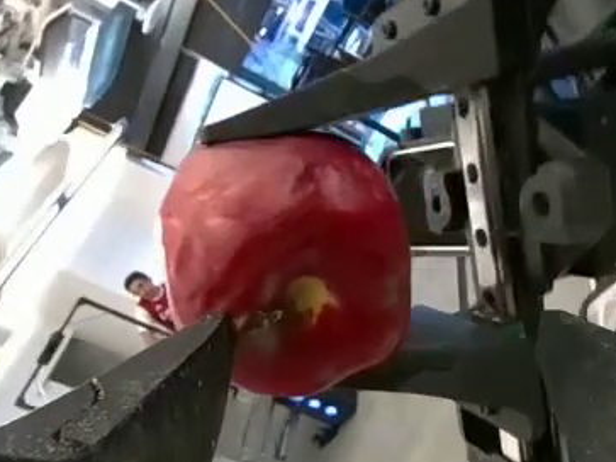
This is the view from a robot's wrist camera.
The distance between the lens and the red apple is 11.7 cm.
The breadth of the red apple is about 5.3 cm.
